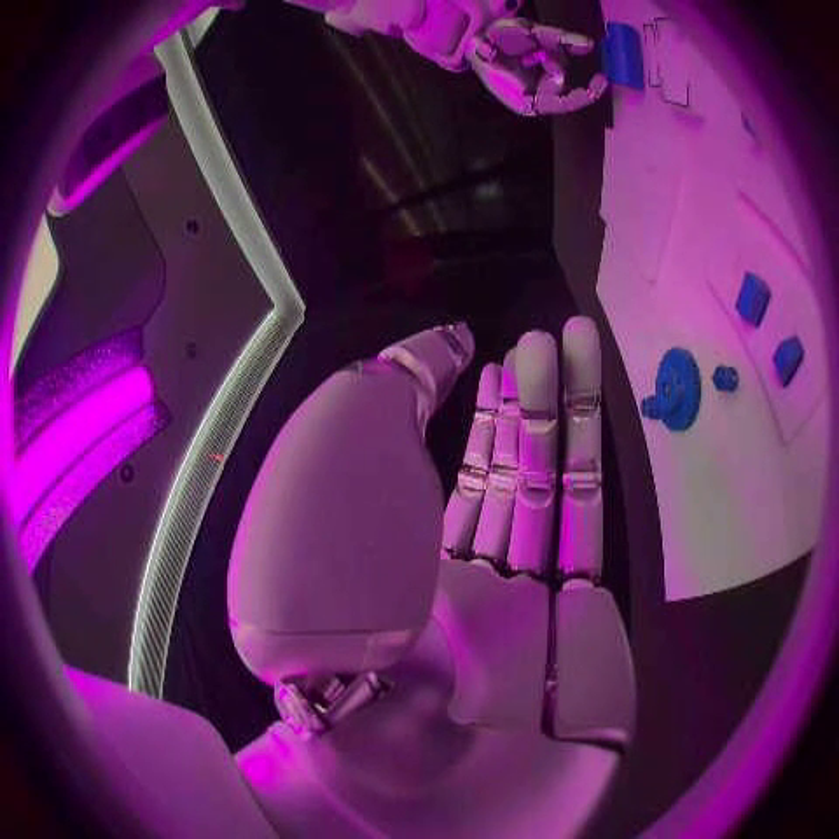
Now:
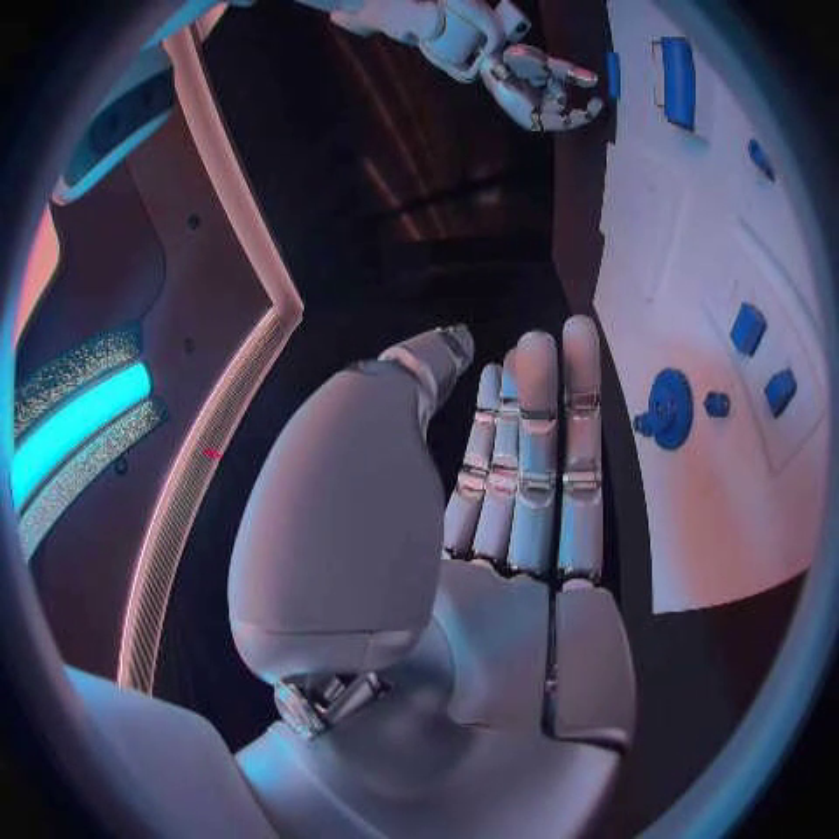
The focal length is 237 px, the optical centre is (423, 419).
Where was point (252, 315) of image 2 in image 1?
[254, 317]
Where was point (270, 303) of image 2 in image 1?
[270, 304]
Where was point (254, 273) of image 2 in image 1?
[254, 276]
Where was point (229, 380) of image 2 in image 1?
[232, 383]
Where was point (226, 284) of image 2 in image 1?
[226, 287]
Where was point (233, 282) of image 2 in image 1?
[233, 285]
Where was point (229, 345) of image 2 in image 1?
[231, 348]
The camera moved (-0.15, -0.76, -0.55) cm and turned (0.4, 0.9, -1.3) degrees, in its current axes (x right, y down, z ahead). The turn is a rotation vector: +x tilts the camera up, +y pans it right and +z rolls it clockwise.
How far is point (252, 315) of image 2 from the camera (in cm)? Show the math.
In image 1: (254, 317)
Lens distortion: too large to triangulate
Depth by eye ~ 142.1 cm
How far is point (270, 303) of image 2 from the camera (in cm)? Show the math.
In image 1: (270, 304)
Lens distortion: too large to triangulate
Depth by eye ~ 149.9 cm
